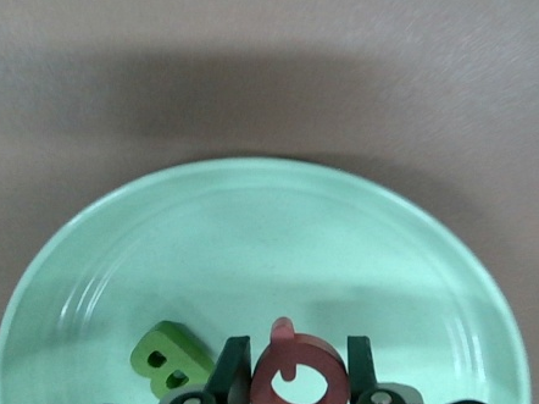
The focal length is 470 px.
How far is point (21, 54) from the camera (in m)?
0.17
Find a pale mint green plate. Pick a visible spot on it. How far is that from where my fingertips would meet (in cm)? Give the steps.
Where the fingertips would meet: pixel (297, 361), depth ≈ 16.4 cm
Pale mint green plate: pixel (221, 248), depth ≈ 18.6 cm
Ahead = object depth - fingertip depth = 18.6 - 16.4 = 2.2 cm
Right of the fingertips ≈ -3.1 cm
Down from the fingertips ≈ -3.7 cm
Distance = sqrt(ahead^2 + right^2 + down^2) = sqrt(2.2^2 + (-3.1)^2 + (-3.7)^2) = 5.3 cm
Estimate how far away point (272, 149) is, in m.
0.18
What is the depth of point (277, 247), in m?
0.19
